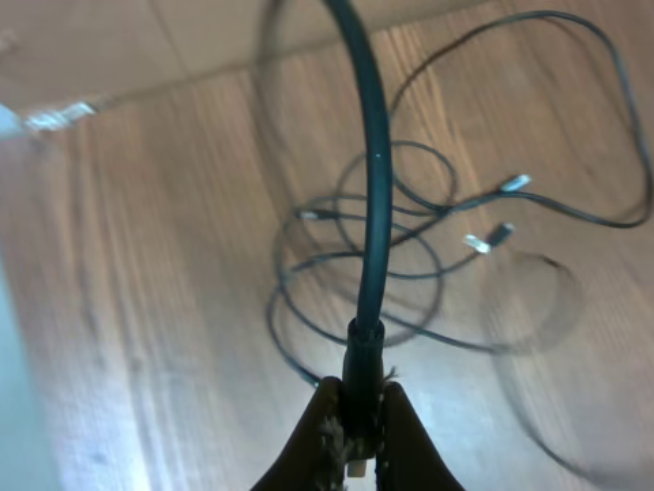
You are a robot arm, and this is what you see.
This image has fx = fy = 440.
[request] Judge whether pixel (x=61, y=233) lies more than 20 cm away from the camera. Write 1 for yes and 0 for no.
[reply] 1
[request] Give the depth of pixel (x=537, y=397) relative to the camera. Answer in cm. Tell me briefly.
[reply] It's 39.3 cm away.
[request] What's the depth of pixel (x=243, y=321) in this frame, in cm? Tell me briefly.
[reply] That's 40.2 cm.
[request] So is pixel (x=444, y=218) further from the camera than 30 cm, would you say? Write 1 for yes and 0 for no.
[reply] 1
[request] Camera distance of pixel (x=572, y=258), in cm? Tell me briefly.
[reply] Depth: 41.3 cm.
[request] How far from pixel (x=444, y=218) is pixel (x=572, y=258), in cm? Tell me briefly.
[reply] Roughly 13.4 cm in a straight line.
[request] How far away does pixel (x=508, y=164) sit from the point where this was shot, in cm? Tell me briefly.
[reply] Looks like 42.5 cm.
